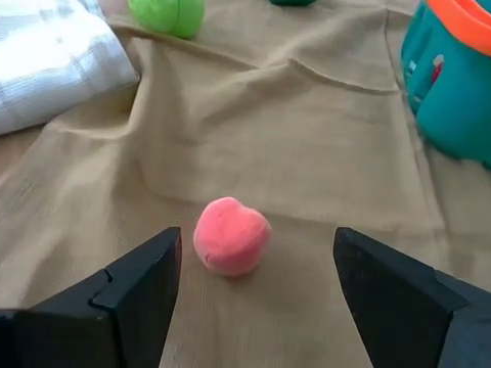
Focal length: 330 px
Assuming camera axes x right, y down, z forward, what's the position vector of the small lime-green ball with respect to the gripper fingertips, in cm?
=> (-5.1, -13.2, 10.8)
